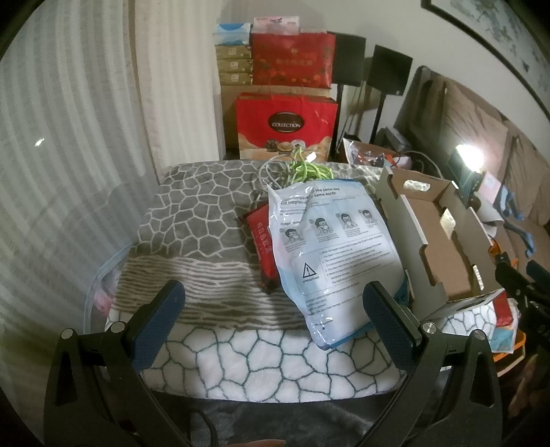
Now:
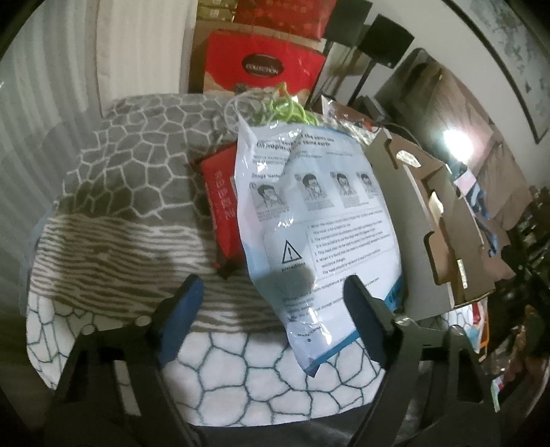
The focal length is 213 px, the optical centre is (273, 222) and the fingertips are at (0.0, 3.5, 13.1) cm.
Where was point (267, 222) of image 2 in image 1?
[292, 252]
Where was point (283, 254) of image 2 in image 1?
[303, 272]
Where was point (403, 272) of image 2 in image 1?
[406, 279]
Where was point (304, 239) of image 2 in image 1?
[317, 261]
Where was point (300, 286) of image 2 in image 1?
[316, 292]
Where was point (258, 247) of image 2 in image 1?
[288, 269]
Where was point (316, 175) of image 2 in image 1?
[325, 218]
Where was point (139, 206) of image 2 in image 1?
[204, 249]
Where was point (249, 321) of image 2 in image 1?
[285, 322]
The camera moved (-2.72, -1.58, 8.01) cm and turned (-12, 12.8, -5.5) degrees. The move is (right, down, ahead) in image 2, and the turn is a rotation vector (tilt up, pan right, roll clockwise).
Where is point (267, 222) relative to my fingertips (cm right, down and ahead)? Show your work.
Match in image 1: (292, 252)
Lens distortion: small
Without the rotation = (292, 252) rotated by (12, -12.8, 5.5) degrees = (243, 206)
Disparity in x = 243 − 267 = -24 px
Pixels from centre = 243 − 273 = -30 px
Depth = (focal length × move right − pixels from centre × move ahead) ÷ disparity = (213 × (-2.72) − (-30) × 8.01) ÷ (-24) = (-579.36 − (-240.3)) ÷ (-24) = -339.06 ÷ (-24) = 14.1 cm
Right of the camera = (x − centre x) × depth ÷ focal length = (267 − 273) × 14.1 ÷ 213 = -0.4 cm
Down from the camera = (y − centre y) × depth ÷ focal length = (222 − 222) × 14.1 ÷ 213 = 0.0 cm
From the fingertips = (right, down, depth) − fingertips = (-0.4, 0.0, 14.1) − (0.0, 3.5, 13.1) = (-0.4, -3.5, 1.0) cm
Between the fingers? no
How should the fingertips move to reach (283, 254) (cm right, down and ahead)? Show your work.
Match in image 1: (303, 272)
Lens distortion: small
Without the rotation = (303, 272) rotated by (12, -12.8, 5.5) degrees = (252, 227)
Disparity in x = 252 − 283 = -31 px
Pixels from centre = 252 − 273 = -21 px
Depth = (focal length × move right − pixels from centre × move ahead) ÷ disparity = (213 × (-2.72) − (-21) × 8.01) ÷ (-31) = (-579.36 − (-168.21)) ÷ (-31) = -411.15 ÷ (-31) = 13.3 cm
Right of the camera = (x − centre x) × depth ÷ focal length = (283 − 273) × 13.3 ÷ 213 = 0.6 cm
Down from the camera = (y − centre y) × depth ÷ focal length = (254 − 222) × 13.3 ÷ 213 = 2.0 cm
From the fingertips = (right, down, depth) − fingertips = (0.6, 2.0, 13.3) − (0.0, 3.5, 13.1) = (0.6, -1.5, 0.2) cm
Between the fingers? maybe
